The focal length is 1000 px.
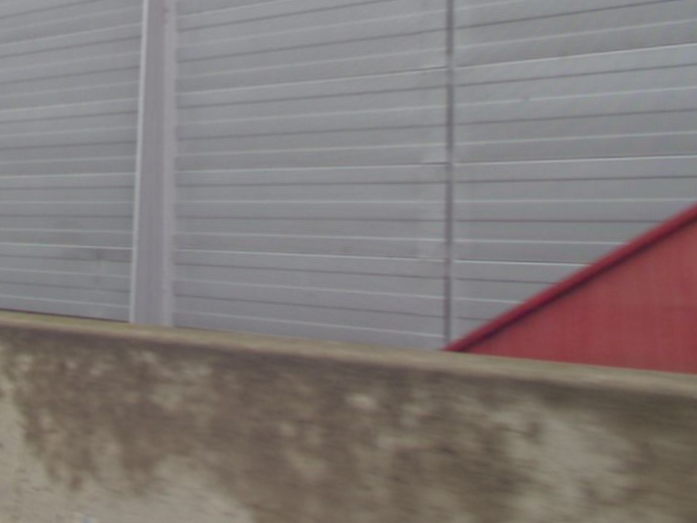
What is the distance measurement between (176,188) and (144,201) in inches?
11.0

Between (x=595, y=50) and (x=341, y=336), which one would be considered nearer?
(x=595, y=50)

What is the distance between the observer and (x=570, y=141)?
5.19 meters

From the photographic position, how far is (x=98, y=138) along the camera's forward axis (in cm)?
673

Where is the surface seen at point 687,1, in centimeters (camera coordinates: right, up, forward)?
(150, 115, 493)

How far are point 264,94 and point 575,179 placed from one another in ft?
6.19

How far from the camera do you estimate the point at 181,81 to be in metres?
6.40

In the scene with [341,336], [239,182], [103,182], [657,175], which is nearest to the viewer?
[657,175]

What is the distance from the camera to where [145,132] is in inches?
250

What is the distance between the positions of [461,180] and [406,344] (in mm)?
912

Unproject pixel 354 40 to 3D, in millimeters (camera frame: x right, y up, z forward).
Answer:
(26, 1222, 5783)

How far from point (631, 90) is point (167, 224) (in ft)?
9.56

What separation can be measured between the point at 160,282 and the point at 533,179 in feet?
8.05

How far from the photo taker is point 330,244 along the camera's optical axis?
232 inches

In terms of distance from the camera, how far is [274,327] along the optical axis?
19.9 feet

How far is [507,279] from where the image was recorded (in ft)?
17.6

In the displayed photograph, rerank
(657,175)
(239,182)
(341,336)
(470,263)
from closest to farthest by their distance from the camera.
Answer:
1. (657,175)
2. (470,263)
3. (341,336)
4. (239,182)

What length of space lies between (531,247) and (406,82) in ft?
3.59

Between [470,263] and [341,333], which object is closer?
[470,263]

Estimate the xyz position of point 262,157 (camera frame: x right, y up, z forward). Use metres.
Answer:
(-0.52, 0.61, 6.10)

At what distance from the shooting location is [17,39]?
7.11 m

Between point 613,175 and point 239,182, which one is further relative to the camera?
point 239,182

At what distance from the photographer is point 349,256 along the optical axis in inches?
229
